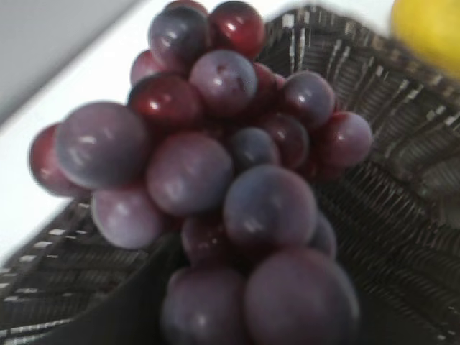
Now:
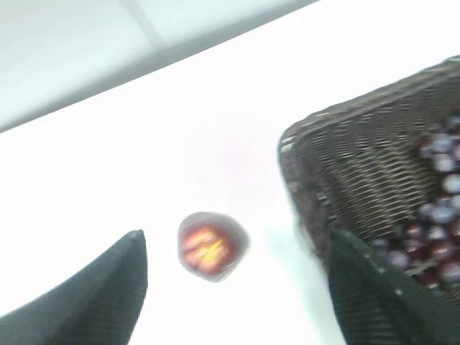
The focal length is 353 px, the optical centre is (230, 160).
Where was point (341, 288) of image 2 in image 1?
on the gripper
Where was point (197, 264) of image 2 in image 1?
out of view
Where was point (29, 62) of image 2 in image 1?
out of view
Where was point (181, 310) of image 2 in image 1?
out of view
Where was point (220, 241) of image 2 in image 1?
out of view
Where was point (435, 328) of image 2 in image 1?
on the gripper
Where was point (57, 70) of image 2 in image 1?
out of view
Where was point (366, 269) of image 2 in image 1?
on the gripper
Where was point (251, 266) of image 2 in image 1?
out of view
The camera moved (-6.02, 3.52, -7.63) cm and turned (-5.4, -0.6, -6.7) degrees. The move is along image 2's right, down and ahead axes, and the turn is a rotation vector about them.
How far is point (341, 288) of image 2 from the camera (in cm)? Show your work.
Match in image 1: it moves with the camera, so can't triangulate
Depth by eye ≈ 10.9 cm
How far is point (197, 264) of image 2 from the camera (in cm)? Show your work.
Match in image 1: out of view, so can't triangulate
Depth by eye ≈ 36.9 cm
